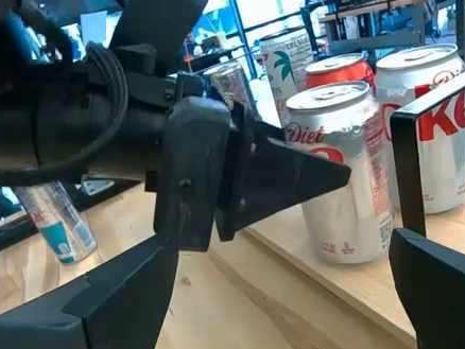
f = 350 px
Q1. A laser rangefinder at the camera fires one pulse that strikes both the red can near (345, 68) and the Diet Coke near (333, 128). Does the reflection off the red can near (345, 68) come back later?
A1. yes

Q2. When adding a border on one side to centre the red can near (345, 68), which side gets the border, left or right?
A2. right

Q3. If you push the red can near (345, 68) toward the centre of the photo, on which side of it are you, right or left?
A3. right

